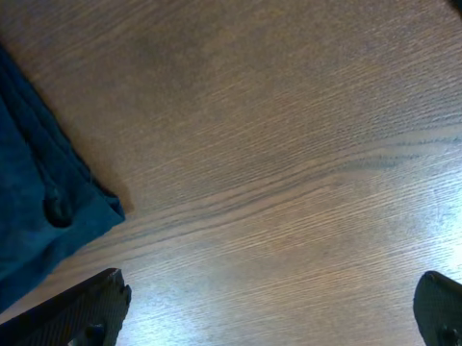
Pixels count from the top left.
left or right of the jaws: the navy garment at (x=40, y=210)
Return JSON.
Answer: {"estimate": "left"}
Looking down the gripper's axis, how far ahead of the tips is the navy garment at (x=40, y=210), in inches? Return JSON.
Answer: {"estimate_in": 7.1}
